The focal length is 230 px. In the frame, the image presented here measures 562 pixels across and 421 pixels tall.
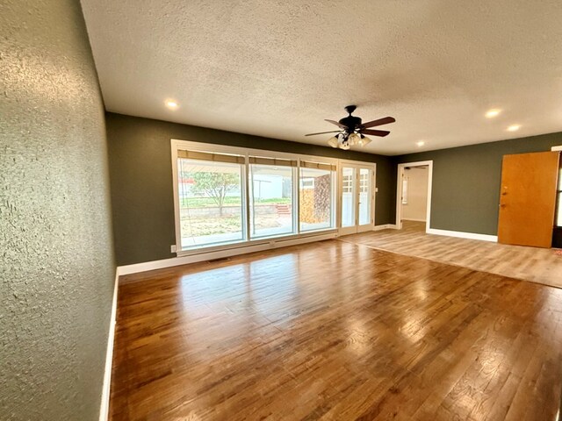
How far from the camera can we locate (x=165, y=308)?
2.53 metres

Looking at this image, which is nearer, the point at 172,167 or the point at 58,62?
the point at 58,62

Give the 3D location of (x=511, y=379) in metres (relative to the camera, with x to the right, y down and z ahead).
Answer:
(1.54, 1.13, 1.55)

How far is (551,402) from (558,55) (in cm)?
264

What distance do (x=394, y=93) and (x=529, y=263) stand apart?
3844 mm

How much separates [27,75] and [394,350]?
2452 millimetres

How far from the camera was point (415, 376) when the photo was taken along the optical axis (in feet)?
5.18

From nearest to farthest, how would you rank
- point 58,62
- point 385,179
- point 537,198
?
point 58,62
point 537,198
point 385,179

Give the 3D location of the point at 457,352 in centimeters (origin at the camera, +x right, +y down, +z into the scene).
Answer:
(137, 111, 181)

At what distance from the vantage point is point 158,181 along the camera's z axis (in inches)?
149

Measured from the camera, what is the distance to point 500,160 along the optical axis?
5.37 metres

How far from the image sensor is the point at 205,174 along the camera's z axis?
4270mm

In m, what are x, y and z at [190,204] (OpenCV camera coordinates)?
(-1.62, -0.10, 4.15)

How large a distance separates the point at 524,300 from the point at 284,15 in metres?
3.76

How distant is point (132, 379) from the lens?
5.20 ft

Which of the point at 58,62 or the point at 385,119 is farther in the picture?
the point at 385,119

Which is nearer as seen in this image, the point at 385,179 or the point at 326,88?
the point at 326,88

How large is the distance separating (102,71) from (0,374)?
9.05 feet

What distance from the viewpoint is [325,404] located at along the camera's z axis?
138 cm

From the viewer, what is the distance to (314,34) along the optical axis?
5.70ft

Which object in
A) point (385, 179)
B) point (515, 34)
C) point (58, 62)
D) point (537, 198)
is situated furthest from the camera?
point (385, 179)

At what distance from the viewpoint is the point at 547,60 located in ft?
6.75

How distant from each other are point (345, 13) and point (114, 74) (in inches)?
87.3
